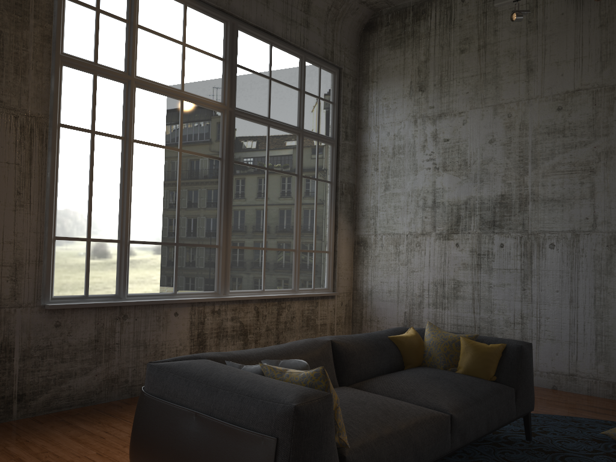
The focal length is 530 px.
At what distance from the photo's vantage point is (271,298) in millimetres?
6779

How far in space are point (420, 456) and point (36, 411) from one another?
3.45 meters

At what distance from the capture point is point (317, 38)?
7559mm

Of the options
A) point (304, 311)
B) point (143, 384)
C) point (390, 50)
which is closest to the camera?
point (143, 384)

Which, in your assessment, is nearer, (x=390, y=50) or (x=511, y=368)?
(x=511, y=368)

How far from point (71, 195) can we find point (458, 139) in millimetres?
4884

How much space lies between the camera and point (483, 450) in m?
4.13

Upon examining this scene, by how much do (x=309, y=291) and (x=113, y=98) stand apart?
3.64 meters

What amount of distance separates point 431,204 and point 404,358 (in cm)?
348

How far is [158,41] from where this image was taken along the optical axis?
5.67 metres

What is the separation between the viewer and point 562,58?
20.9 feet

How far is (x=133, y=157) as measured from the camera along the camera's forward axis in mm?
5452

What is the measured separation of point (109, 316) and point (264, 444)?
335cm

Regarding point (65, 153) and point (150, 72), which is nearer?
point (65, 153)

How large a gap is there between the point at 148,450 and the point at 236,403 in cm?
74

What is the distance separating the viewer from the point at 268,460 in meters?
2.31

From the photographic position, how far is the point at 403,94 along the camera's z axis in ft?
25.5

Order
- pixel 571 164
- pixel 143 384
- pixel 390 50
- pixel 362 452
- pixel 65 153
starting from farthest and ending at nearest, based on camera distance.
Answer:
pixel 390 50 → pixel 571 164 → pixel 143 384 → pixel 65 153 → pixel 362 452

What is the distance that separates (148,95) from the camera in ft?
18.3

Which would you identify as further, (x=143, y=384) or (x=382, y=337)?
(x=143, y=384)

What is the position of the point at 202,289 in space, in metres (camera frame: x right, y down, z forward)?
(-1.21, 0.47, 6.13)

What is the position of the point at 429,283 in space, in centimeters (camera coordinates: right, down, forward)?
(169, 49, 739)

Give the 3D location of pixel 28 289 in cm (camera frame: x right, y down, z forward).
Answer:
(-242, 36, 462)
